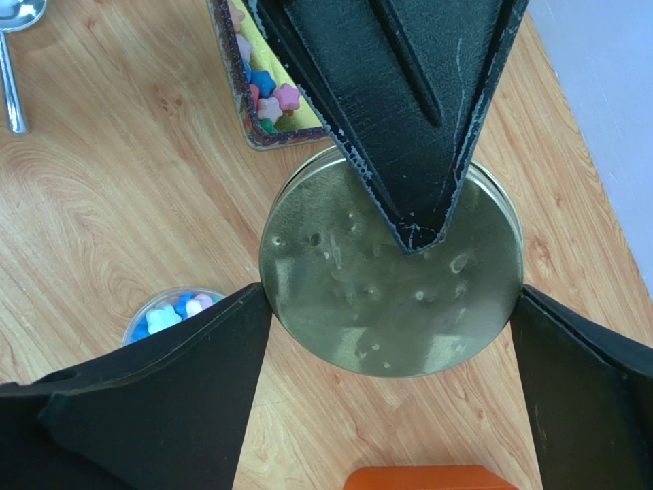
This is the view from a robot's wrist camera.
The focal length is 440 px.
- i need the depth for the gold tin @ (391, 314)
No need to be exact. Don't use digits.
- Fourteen centimetres
